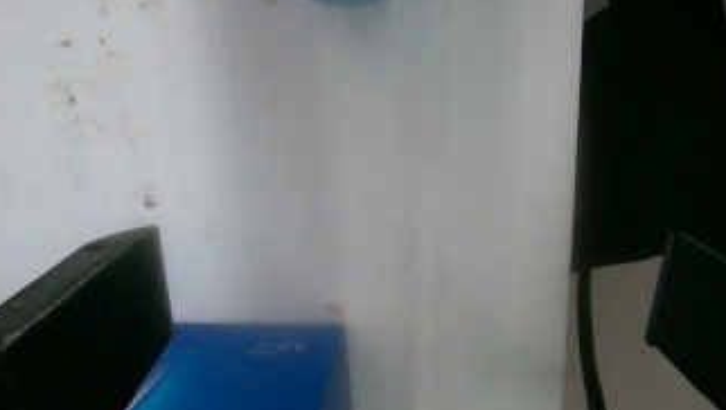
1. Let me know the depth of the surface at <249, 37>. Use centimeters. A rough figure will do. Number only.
28
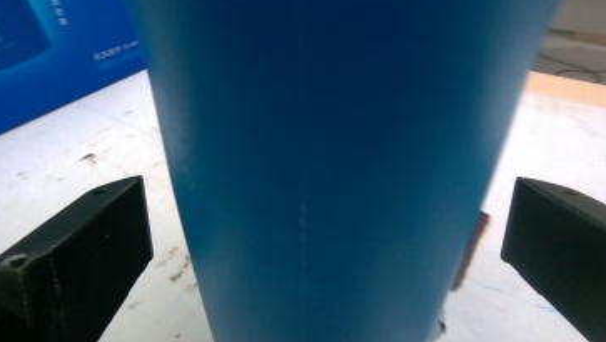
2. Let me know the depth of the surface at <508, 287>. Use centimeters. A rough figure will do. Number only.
17
